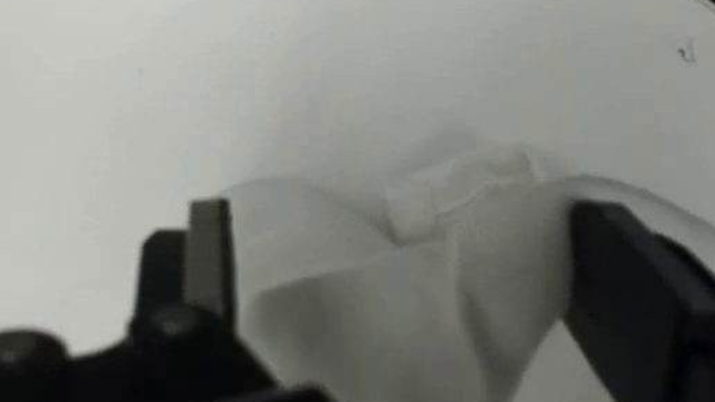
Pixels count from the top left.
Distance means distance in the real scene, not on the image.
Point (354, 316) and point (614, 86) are 13.0cm apart.
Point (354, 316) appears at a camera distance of 21.5cm.
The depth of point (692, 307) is 14.1cm.
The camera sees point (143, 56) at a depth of 28.6cm.
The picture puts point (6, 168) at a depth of 28.5cm.
